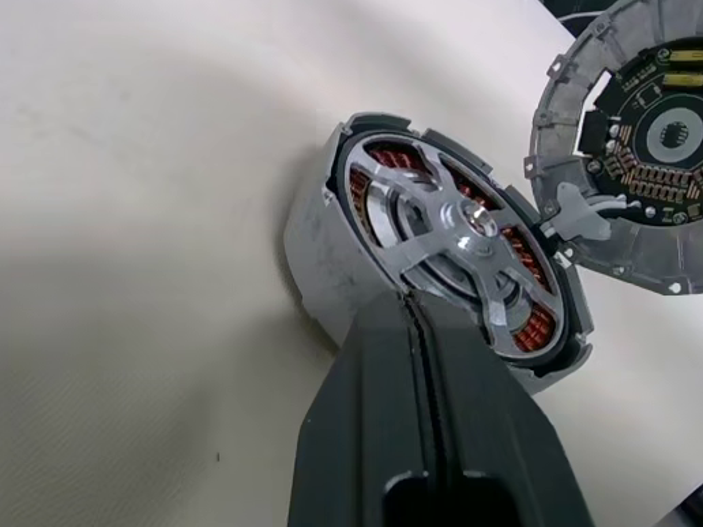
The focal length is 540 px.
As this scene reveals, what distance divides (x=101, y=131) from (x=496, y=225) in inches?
4.65

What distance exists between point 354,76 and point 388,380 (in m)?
0.196

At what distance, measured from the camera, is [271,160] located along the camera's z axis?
6.86 inches

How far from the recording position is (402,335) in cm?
7.8

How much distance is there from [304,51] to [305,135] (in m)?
0.058

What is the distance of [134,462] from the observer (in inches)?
3.82

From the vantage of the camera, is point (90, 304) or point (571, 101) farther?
point (571, 101)

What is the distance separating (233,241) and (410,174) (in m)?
0.058

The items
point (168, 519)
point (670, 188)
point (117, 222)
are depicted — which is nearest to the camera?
point (168, 519)

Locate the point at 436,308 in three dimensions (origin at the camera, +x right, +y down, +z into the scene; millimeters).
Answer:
(14, 8, 90)

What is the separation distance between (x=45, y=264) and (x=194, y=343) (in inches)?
1.37

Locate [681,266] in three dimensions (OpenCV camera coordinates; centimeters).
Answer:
(10.0, 0.1, 16.0)

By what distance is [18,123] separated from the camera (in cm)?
13.1

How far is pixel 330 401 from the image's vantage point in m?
0.069

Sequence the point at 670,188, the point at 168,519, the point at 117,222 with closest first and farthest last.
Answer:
1. the point at 168,519
2. the point at 117,222
3. the point at 670,188

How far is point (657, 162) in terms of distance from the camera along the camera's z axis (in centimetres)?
16.2

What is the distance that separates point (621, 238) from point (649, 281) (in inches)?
0.62

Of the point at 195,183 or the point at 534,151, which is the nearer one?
the point at 195,183

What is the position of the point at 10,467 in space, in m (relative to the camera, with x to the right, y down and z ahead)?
(-0.056, 0.034, 0.088)

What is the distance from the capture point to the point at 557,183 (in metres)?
0.185

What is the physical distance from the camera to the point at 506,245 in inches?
6.46

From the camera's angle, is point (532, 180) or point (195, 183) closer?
point (195, 183)

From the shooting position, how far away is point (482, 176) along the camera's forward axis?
0.180 metres
